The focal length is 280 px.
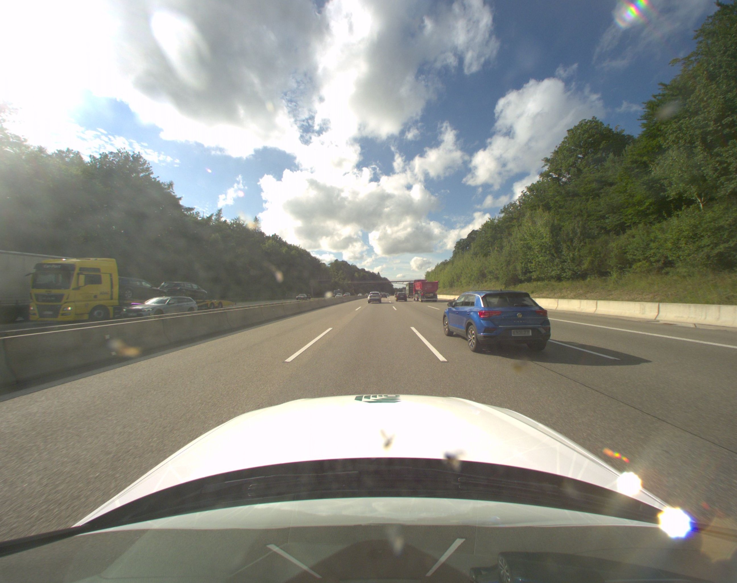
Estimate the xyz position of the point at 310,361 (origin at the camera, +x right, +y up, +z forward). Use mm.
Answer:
(-1414, -1601, 6223)

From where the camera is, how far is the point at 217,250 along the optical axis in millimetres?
59741

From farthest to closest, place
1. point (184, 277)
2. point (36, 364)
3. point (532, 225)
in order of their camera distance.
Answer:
point (184, 277) → point (532, 225) → point (36, 364)

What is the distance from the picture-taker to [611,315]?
576 inches

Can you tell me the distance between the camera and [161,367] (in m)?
5.81

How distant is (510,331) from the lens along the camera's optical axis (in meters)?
5.25

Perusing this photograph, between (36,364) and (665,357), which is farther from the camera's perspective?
(665,357)

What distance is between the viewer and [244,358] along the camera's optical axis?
6.60 m

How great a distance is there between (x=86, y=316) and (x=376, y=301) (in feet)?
91.3

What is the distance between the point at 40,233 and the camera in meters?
27.9

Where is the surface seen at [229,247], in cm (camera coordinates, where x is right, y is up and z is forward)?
(-3593, 1048, 6882)

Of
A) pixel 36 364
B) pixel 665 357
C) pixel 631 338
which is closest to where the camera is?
pixel 36 364

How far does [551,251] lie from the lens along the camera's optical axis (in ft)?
92.9

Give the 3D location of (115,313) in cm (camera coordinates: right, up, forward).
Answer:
(-1615, -144, 1725)

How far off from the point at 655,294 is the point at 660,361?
16.2 meters

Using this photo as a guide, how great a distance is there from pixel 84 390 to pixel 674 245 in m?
27.2

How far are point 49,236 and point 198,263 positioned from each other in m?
26.2

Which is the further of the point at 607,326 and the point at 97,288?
the point at 97,288

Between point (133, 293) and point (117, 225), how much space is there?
32134 mm

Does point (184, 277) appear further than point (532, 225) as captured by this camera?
Yes

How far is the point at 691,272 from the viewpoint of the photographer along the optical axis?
16.3 metres

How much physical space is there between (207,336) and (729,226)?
25.3 meters

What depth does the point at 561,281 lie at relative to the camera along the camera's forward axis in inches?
1133
